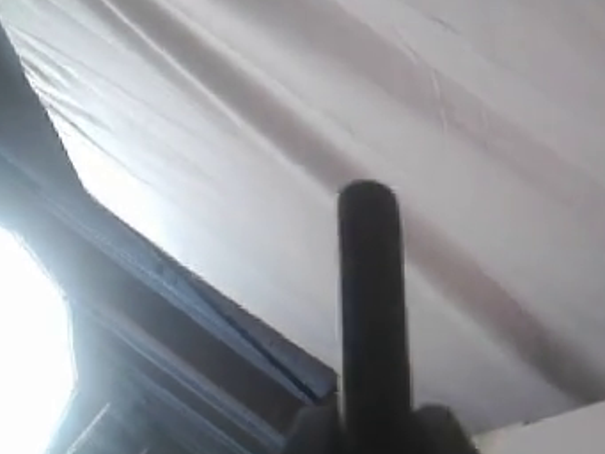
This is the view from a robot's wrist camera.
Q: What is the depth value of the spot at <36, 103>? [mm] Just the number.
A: 2917
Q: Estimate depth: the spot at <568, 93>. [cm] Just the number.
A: 57.5
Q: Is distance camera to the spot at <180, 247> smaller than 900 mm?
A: Nope.
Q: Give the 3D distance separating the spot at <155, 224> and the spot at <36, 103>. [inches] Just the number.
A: 41.1
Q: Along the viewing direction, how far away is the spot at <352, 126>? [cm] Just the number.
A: 86.7
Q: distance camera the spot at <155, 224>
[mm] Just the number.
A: 2096
